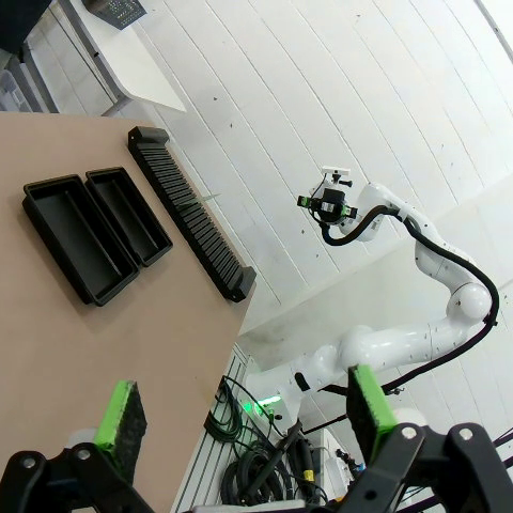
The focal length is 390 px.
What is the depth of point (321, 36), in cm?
175.2
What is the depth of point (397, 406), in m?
2.17
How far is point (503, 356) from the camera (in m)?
1.95
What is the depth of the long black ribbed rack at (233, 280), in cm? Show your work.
Physical size ≈ 47.2 cm
Opposite edges: (138, 127), (246, 296)
Size in pixels = √((246 - 138)² + (296 - 127)²) = 201 px
Distance = focal length · physical size / size in pixels = 390 · 47.2 / 201 = 91.6 cm
